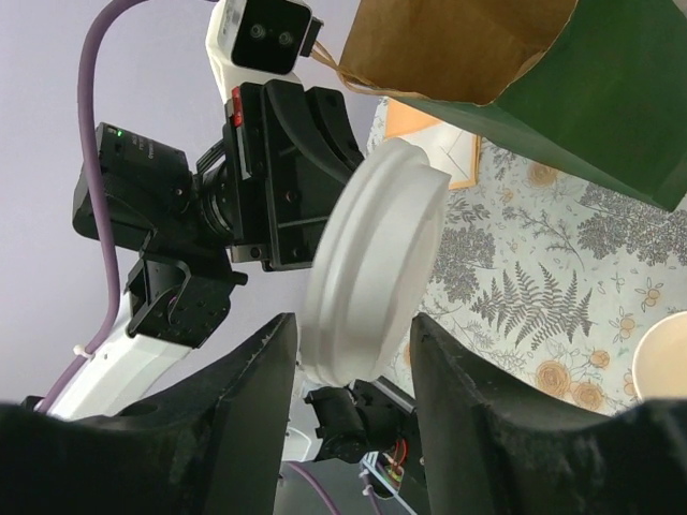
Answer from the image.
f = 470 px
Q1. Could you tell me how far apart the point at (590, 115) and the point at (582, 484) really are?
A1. 32.5 cm or so.

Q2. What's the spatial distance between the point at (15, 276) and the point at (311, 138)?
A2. ~59.2 cm

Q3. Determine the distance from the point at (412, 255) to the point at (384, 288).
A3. About 1.2 cm, straight-line.

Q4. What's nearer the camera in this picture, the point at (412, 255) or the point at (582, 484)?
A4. the point at (582, 484)

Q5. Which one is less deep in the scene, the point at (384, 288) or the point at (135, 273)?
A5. The point at (384, 288), by the look of it.

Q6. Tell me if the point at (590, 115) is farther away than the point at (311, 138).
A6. yes

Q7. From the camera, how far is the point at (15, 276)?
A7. It's 63.7 cm away.

